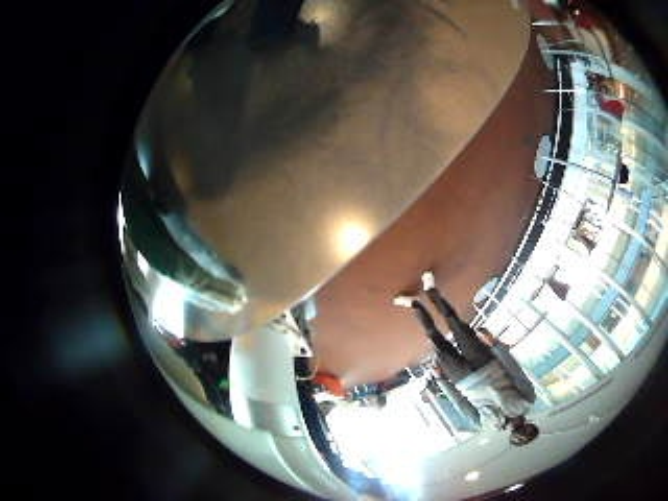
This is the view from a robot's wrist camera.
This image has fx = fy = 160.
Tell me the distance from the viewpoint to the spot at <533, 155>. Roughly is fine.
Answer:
144 cm
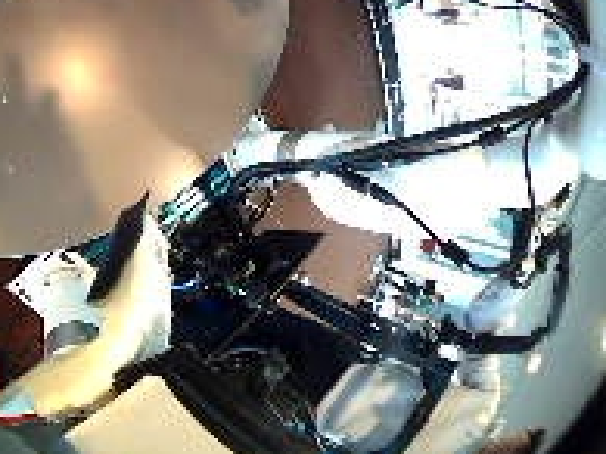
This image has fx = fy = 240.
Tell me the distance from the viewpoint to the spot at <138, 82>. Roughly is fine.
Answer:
20 cm
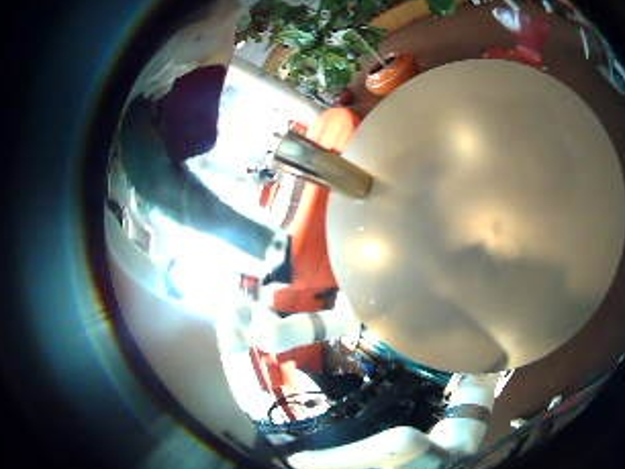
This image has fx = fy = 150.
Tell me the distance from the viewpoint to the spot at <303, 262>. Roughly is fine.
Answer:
120 cm
